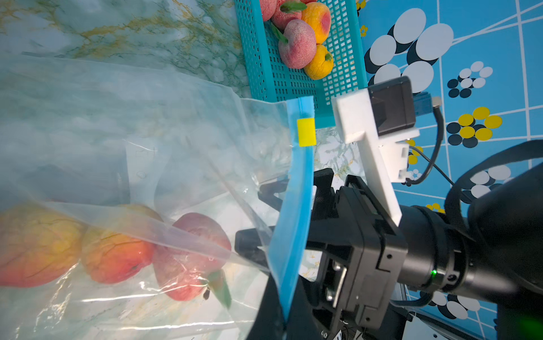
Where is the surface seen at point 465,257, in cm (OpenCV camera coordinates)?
(12.7, 6.3, 13.1)

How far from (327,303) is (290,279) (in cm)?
6.1

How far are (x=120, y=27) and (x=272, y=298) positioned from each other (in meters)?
0.341

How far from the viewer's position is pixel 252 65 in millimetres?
309

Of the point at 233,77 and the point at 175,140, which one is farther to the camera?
the point at 233,77

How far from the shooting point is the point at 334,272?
11.9cm

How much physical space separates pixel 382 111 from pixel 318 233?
8.2cm

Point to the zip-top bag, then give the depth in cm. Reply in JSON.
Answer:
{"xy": [176, 117], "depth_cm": 27.9}

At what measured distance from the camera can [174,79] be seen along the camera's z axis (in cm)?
27.8

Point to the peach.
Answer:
(188, 255)

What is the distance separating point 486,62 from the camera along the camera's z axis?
1.393 ft

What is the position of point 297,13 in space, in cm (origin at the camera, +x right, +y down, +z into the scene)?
(3.2, -25.8, 35.9)

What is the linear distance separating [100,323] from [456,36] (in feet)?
2.628

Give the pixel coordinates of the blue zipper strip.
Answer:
(296, 206)

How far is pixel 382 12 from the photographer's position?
55.0 cm

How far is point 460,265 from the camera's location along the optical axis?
13.2 cm

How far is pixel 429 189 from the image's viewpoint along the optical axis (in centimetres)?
56.9

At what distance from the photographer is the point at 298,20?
34.5cm

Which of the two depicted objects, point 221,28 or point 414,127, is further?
point 221,28

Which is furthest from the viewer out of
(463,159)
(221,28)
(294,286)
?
(463,159)
